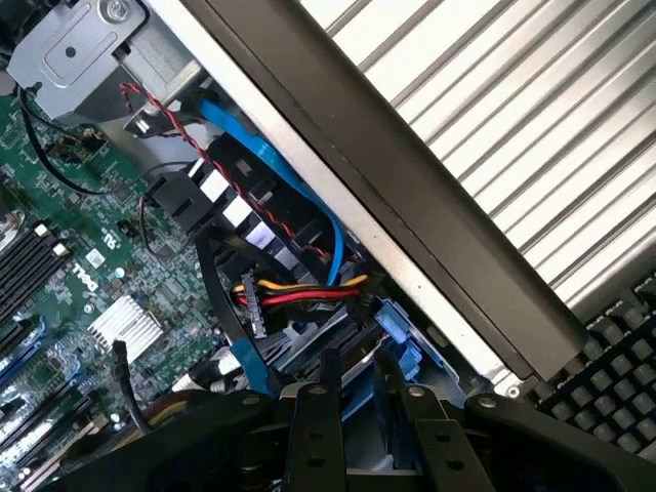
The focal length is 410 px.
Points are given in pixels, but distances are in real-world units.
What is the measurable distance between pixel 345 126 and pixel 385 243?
0.051m

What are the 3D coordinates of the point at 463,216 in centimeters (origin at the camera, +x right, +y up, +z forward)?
(5.7, 1.4, 16.8)

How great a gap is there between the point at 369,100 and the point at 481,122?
0.690ft

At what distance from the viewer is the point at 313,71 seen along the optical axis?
164mm

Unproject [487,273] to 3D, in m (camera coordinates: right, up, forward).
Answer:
(0.067, -0.010, 0.169)

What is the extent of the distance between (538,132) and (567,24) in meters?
0.090

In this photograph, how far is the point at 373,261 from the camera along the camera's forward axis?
0.592 feet

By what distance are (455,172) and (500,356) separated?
0.674ft

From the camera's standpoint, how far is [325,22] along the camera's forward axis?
0.333 meters

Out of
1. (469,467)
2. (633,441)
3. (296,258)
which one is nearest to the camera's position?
(469,467)

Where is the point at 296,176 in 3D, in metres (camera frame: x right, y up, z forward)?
(-0.014, 0.033, 0.184)

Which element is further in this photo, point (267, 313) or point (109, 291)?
point (109, 291)

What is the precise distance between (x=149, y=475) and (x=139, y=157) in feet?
1.015

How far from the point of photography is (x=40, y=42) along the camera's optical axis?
0.774ft

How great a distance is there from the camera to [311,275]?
0.797 feet

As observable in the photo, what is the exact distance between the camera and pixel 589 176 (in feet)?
1.116

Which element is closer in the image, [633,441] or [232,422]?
[232,422]

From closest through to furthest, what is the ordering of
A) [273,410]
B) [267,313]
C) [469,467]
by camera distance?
[469,467] < [273,410] < [267,313]

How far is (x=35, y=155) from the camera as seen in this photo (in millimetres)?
327

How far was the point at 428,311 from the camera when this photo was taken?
17.2cm

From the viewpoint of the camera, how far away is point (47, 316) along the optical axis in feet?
1.107

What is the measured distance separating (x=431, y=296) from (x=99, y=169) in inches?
11.40

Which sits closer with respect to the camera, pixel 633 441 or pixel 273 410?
pixel 273 410
